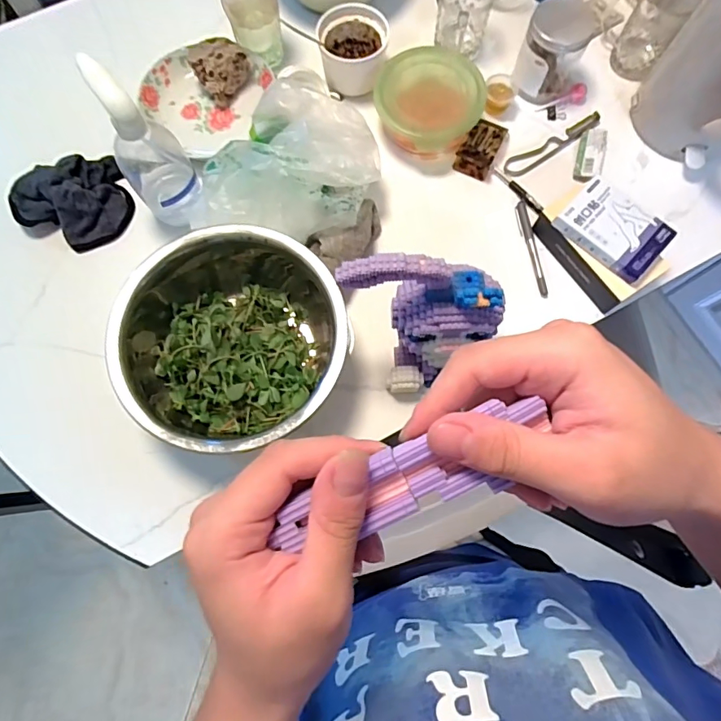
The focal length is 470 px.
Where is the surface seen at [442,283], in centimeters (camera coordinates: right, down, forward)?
(7.8, -7.3, 44.7)

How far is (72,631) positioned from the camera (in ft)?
4.109

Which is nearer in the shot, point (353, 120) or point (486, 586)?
point (486, 586)

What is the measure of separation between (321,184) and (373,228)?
0.088 m

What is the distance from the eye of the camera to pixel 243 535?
0.596 ft

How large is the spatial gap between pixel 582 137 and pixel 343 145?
0.348 meters

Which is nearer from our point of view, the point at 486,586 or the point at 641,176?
the point at 486,586

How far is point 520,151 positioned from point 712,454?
59.3cm

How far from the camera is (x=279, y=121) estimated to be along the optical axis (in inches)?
24.71

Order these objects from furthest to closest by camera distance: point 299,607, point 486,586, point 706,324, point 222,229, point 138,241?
point 706,324 → point 138,241 → point 222,229 → point 486,586 → point 299,607

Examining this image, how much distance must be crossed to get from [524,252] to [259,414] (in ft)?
1.335

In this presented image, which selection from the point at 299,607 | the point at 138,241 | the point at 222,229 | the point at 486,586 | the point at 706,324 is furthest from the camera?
the point at 706,324

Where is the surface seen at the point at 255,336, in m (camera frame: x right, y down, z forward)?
(-0.130, -0.030, 0.580)

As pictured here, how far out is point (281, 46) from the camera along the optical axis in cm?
70.1

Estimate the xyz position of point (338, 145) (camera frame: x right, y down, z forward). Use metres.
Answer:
(-0.028, -0.268, 0.587)

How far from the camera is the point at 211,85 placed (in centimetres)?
65.7

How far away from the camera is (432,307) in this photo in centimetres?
47.2

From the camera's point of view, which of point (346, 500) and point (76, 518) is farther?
point (76, 518)

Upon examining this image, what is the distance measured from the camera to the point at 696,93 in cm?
59.7

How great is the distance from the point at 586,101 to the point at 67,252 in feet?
2.528

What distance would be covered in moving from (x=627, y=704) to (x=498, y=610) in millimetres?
113

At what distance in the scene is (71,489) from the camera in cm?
55.8

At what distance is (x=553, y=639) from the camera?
0.271 meters
